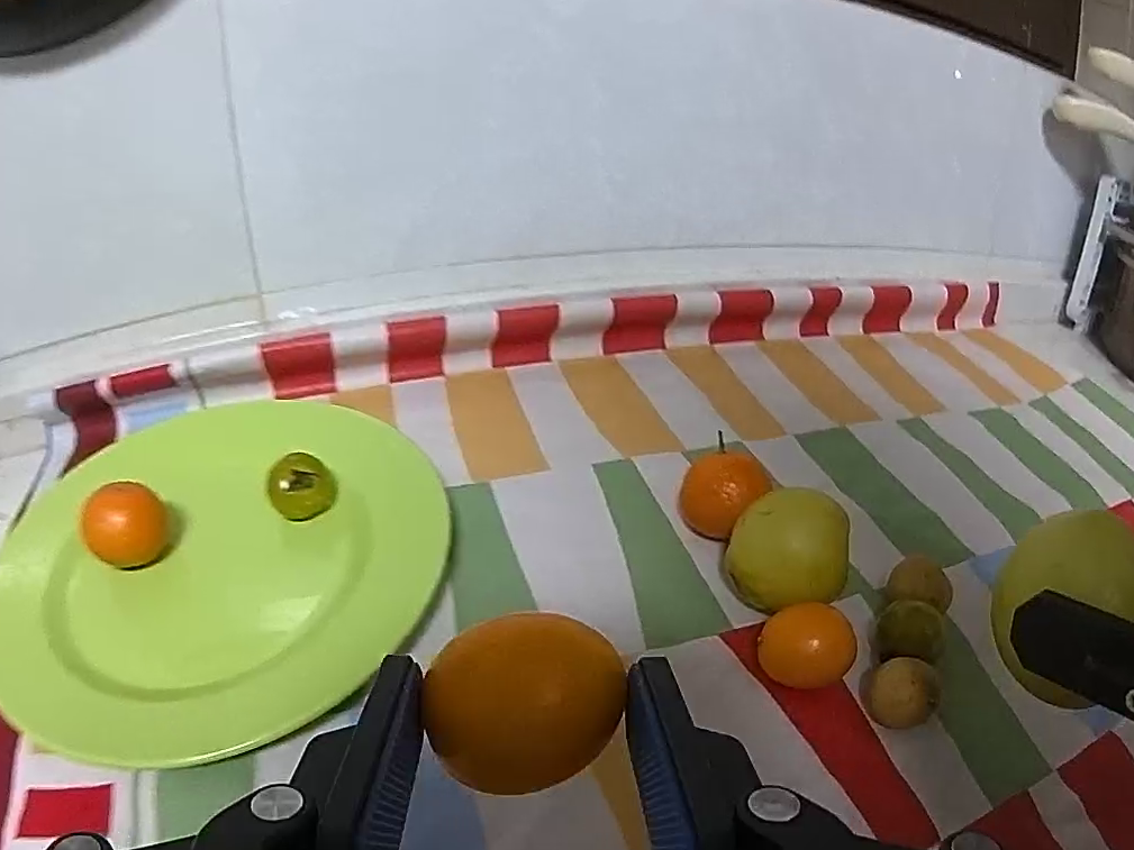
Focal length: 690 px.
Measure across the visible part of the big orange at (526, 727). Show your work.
True size: about 3.1 cm
Edges: (521, 611), (530, 794)
Apparent size = sqrt((530 - 521)^2 + (794 - 611)^2) = 183 px
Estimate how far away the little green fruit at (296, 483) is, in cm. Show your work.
True size: about 3.1 cm
Edges: (276, 463), (325, 512)
Apparent size = sqrt((325 - 276)^2 + (512 - 463)^2) = 69 px
Depth = focal length * true size / apparent size = 690 * 3.1 / 69 = 31.0 cm
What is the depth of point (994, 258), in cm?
48.1
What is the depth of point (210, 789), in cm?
19.5
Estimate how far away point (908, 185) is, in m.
0.422
